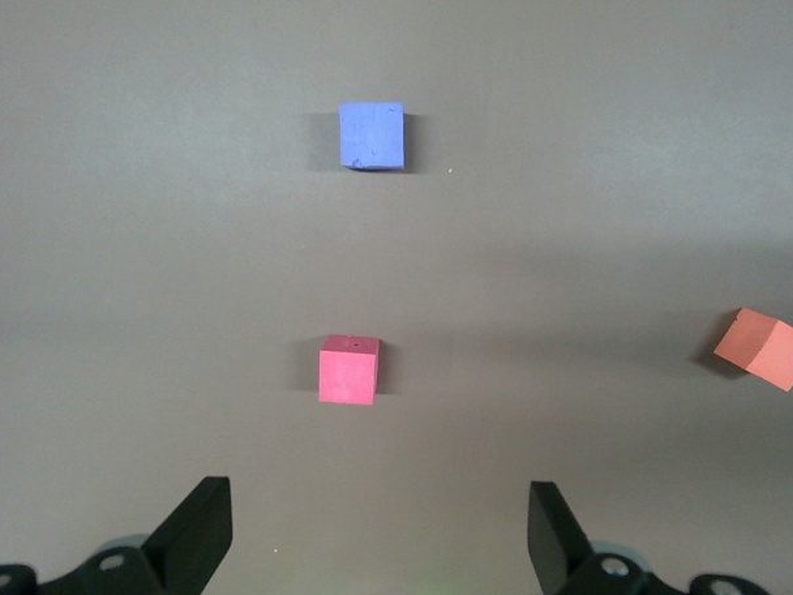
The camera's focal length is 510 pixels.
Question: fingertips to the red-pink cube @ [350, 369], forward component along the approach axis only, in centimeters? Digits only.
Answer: 38.1

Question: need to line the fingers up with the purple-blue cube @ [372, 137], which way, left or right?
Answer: left

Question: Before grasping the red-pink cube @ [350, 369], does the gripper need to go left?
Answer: Yes.

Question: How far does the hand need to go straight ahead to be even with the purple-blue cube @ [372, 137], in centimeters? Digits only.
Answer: 34.0

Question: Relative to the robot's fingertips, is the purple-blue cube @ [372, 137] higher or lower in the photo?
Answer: Higher.

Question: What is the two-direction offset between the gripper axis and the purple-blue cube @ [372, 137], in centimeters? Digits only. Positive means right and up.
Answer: (-2.9, 20.7)

